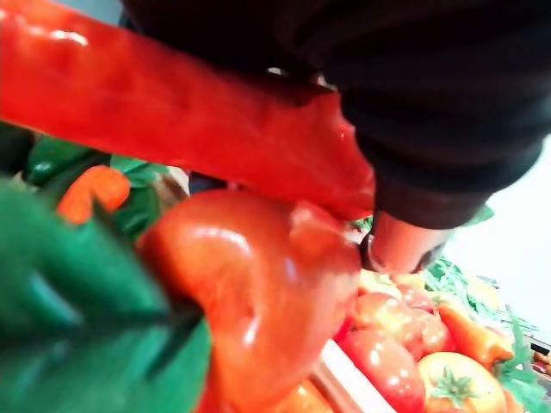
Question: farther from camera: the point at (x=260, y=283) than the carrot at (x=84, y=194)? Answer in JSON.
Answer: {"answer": false}

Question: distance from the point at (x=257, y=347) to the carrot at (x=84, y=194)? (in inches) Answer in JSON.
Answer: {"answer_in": 8.6}

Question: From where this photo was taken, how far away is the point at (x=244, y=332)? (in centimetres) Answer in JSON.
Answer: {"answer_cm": 7.8}

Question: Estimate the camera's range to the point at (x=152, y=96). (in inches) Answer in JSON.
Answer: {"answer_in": 2.8}

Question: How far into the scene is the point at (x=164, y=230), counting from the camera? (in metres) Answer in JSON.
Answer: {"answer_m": 0.086}

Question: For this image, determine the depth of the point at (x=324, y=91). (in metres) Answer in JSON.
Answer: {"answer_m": 0.090}

